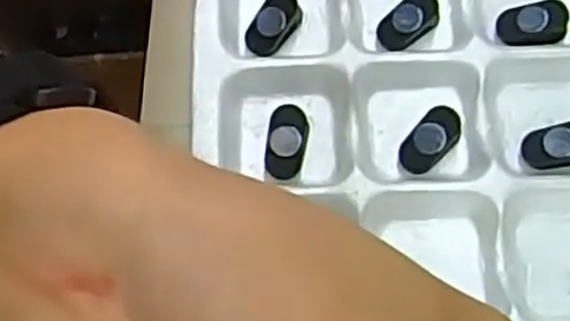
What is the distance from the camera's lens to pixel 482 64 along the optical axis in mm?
268

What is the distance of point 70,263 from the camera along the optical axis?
14.7 centimetres

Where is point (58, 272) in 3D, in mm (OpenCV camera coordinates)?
(-40, 19, 149)

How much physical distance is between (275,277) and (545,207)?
154 mm

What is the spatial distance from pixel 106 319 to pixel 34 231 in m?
0.023

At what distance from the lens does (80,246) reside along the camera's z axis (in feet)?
0.480

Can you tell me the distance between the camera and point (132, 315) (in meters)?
0.140

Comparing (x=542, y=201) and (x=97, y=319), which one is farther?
(x=542, y=201)

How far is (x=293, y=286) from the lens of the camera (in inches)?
5.03

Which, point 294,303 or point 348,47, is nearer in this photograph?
point 294,303

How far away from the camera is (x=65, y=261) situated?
5.81 inches

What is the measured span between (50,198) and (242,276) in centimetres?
4.2

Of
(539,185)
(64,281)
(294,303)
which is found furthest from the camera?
(539,185)

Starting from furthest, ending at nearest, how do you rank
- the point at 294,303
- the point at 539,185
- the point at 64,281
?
the point at 539,185 → the point at 64,281 → the point at 294,303

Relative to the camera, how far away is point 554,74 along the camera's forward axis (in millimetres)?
275

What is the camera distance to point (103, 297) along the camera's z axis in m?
0.144

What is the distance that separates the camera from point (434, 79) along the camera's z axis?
0.895 ft

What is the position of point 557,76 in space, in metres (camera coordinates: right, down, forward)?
(0.090, -0.028, 0.275)

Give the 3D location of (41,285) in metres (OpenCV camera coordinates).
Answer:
(-0.043, 0.022, 0.151)

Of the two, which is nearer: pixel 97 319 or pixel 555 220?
pixel 97 319

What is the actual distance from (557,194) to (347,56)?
3.07 inches

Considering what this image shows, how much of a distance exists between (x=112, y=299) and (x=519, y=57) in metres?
0.175
